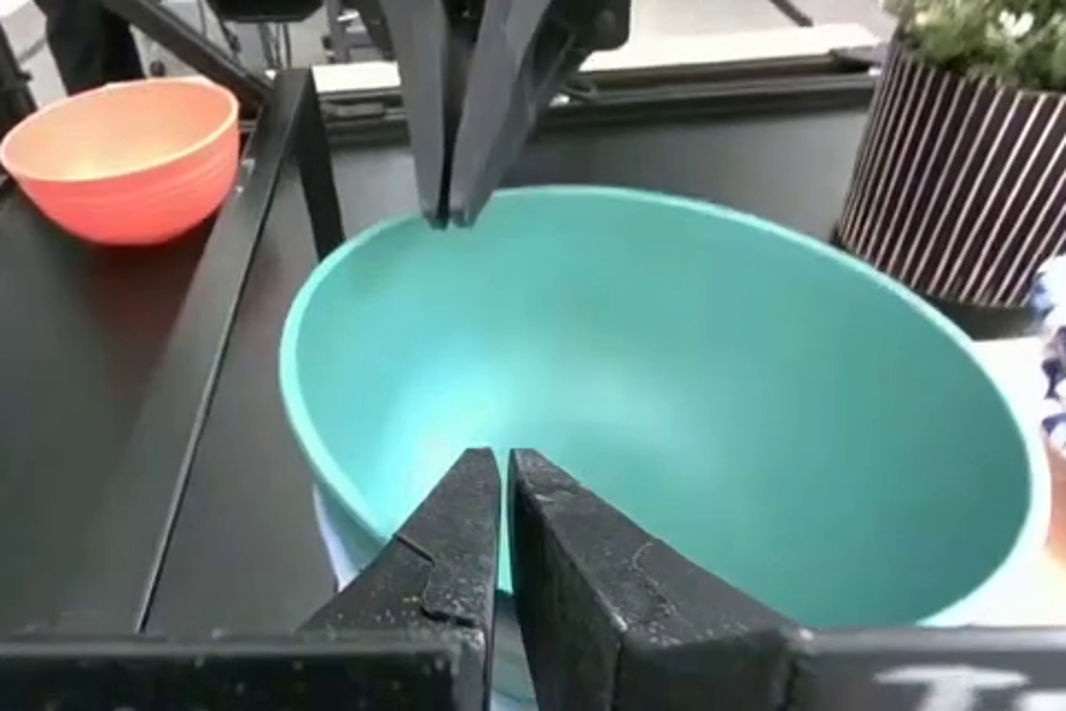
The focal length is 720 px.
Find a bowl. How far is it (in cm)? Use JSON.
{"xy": [623, 332], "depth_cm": 20.3}
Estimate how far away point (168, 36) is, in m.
0.515
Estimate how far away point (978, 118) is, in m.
0.330
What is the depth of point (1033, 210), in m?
0.342
